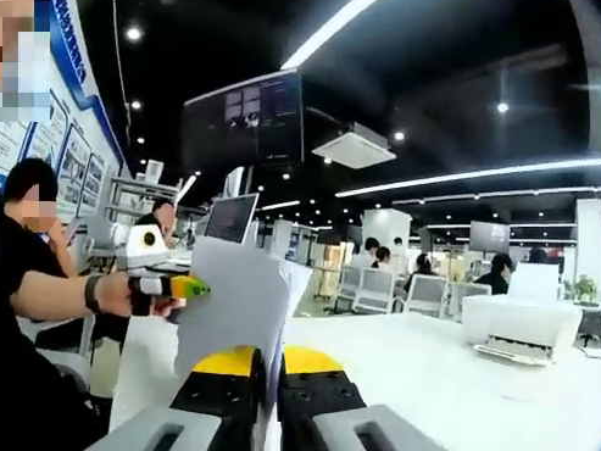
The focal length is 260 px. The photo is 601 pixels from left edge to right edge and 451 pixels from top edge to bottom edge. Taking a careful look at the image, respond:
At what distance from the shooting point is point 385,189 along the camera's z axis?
5.180 meters

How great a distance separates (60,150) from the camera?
1.558 meters

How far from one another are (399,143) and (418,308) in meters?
2.382

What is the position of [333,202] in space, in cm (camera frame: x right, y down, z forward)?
(71.8, -48.7, 553.8)

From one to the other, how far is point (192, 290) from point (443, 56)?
108.23 inches

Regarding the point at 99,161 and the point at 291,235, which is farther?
the point at 291,235

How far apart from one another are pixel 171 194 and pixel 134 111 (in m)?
1.801

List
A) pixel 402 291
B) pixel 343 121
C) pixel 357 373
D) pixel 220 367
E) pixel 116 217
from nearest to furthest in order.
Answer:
pixel 220 367 < pixel 357 373 < pixel 402 291 < pixel 343 121 < pixel 116 217

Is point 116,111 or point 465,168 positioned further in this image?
point 465,168

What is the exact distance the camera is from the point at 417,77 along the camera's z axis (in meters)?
2.190

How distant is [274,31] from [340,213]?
13.544ft

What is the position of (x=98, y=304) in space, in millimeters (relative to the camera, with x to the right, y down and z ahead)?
(-313, 125, 297)

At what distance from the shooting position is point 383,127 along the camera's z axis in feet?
10.673

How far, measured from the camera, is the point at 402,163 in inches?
161.87

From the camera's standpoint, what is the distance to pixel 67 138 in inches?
65.25

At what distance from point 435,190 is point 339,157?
98.28 inches

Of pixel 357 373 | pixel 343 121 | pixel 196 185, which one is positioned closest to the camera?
pixel 357 373

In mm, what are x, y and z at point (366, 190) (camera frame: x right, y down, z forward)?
(1367, -712, 5161)

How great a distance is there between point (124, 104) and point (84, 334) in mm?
3747

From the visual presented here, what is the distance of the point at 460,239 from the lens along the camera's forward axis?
5.595m

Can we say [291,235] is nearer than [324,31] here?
No

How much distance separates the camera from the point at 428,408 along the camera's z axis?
0.921ft

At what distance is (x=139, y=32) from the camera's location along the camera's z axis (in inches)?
67.28
